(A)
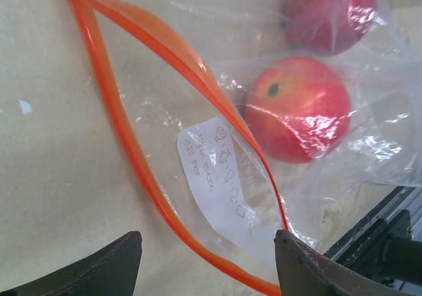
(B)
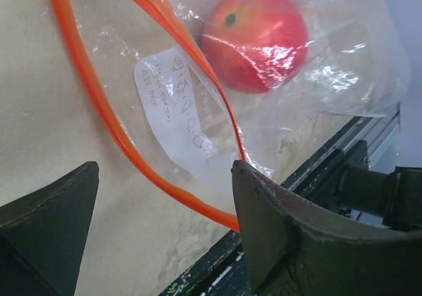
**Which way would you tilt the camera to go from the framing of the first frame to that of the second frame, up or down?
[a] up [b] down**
[b]

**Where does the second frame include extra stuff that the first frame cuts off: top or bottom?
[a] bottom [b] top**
[a]

